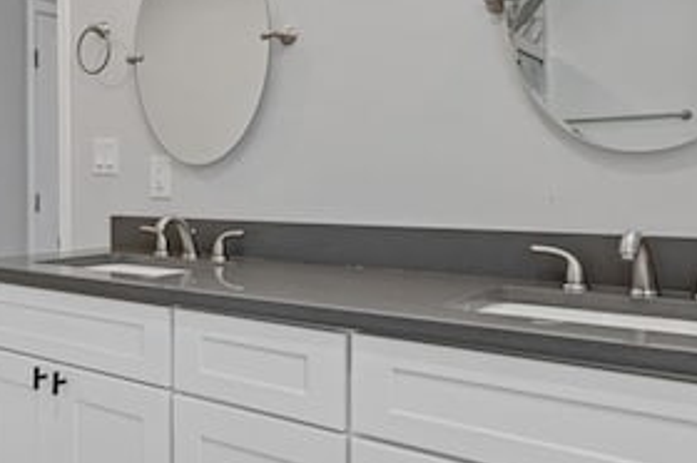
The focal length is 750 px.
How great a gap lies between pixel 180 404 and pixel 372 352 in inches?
17.5

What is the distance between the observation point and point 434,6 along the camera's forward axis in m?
1.81

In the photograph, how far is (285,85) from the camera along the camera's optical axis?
2.02 meters

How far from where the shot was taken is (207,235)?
7.10 ft

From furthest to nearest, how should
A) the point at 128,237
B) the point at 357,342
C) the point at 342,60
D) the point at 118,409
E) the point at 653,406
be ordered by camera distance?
the point at 128,237, the point at 342,60, the point at 118,409, the point at 357,342, the point at 653,406

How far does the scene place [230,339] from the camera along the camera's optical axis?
1415 millimetres

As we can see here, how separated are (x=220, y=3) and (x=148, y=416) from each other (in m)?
1.21

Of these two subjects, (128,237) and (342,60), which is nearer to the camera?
(342,60)

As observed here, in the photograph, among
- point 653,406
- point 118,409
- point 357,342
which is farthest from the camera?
point 118,409

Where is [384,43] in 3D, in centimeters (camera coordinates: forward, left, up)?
(187, -7, 46)

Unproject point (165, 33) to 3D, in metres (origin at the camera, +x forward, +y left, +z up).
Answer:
(2.24, 0.57, 0.62)

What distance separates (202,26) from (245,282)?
0.93 m

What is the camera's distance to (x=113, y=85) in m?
2.36

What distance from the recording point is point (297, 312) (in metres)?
1.33

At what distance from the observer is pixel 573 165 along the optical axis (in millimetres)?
1699

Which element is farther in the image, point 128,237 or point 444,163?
point 128,237

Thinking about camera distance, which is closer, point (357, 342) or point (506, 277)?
point (357, 342)

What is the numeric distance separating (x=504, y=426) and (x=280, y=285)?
0.57m

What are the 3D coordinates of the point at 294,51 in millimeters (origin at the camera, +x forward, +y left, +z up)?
(2001, 153, 486)

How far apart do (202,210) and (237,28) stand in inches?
21.3

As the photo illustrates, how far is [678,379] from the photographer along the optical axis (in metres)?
1.07

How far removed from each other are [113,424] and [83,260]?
621mm

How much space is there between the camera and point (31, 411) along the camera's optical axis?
66.4 inches
